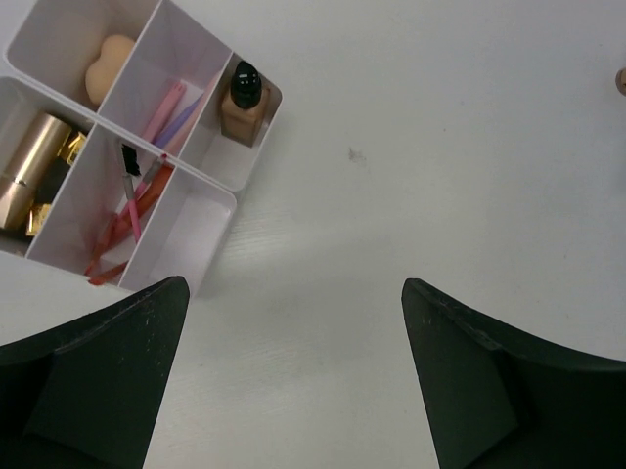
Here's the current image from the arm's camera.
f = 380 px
(1) Identify which of the box @ (193,234) and the bottle is farther from the gripper's fingertips.
Solution: The box.
(2) If someone slid the sponge over to the box @ (193,234), would it travel up or down in the frame?
Solution: Down.
(3) Which sideways direction should the gripper take to line up with the sponge?
Solution: Left.
(4) If the gripper were moved 300 mm forward, would its fingertips pass beyond the sponge?
Solution: Yes.
